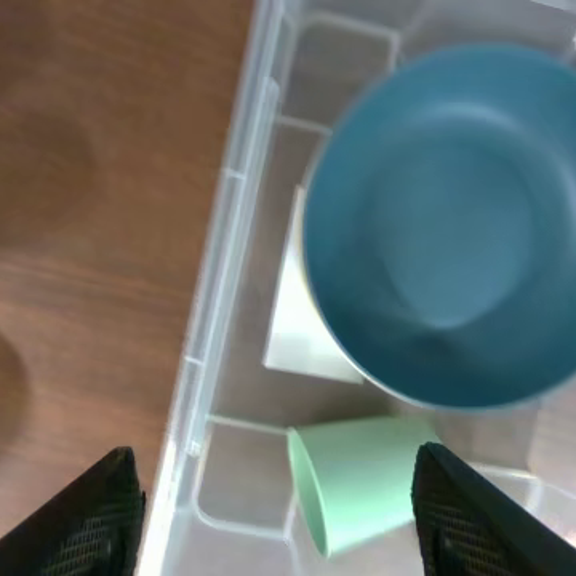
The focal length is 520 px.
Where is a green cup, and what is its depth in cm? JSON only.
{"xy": [351, 456], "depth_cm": 30.5}
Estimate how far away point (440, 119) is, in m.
0.325
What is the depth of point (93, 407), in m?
0.355
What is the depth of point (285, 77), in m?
0.355
